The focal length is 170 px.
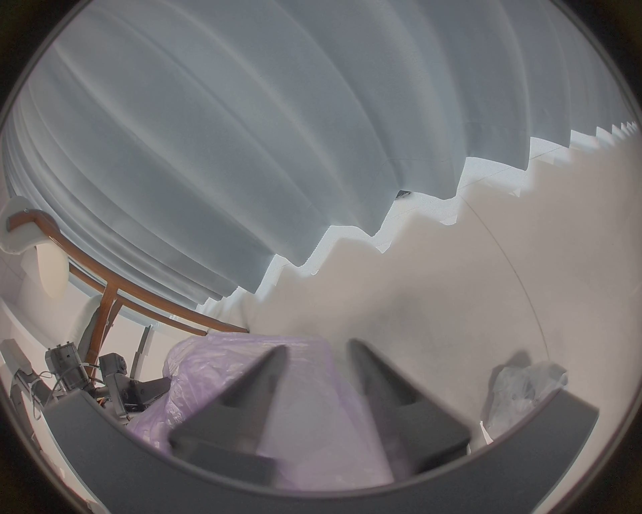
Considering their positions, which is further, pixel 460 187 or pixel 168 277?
pixel 168 277

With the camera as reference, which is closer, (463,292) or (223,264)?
(463,292)

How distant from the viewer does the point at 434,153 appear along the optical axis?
0.737ft

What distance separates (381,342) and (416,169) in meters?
0.32

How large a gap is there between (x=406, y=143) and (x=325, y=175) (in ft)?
0.51

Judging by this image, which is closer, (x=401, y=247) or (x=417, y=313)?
(x=417, y=313)

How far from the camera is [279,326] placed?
0.42m

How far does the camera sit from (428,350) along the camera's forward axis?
8.36 inches

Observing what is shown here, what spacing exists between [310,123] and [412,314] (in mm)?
320

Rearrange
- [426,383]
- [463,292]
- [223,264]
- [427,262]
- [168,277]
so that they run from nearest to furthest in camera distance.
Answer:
1. [426,383]
2. [463,292]
3. [427,262]
4. [223,264]
5. [168,277]

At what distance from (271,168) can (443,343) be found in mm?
426

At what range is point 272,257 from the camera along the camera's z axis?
0.54 metres

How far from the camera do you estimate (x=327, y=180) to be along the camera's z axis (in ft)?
0.91

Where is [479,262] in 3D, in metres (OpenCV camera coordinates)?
(0.265, 0.008, 0.225)

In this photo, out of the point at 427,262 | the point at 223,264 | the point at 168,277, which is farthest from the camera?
the point at 168,277

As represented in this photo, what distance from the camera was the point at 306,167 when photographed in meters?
0.28

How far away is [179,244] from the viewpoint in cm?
35.2

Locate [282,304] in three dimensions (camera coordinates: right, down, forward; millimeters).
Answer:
(-104, 129, 459)

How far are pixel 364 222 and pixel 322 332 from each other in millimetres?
236

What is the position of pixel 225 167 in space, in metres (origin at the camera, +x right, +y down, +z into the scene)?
(-0.172, -0.164, 0.270)

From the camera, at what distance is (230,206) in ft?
1.02

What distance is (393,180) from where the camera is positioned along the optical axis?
0.32m

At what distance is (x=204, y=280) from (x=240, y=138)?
487 millimetres
